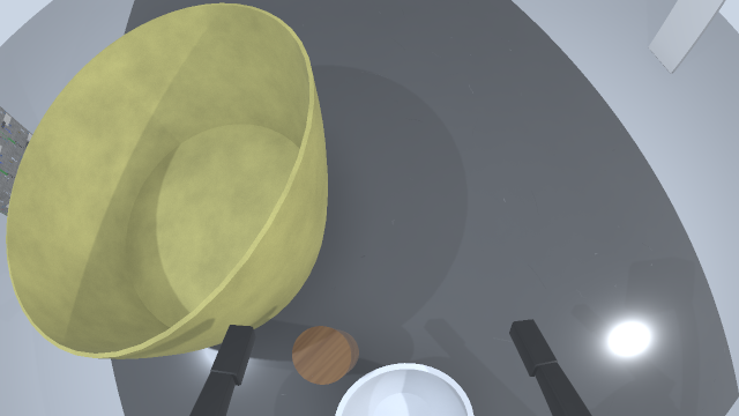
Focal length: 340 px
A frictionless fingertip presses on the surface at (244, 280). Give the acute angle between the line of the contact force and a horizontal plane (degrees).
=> 1
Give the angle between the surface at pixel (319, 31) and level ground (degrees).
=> 0
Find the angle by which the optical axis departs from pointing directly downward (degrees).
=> 23
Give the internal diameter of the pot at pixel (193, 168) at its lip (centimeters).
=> 24
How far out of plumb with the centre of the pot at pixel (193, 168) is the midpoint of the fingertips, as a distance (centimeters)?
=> 18
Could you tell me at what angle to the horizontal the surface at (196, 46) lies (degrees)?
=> 86
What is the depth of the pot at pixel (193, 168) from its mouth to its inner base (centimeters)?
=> 14
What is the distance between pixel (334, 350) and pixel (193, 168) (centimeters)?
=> 23
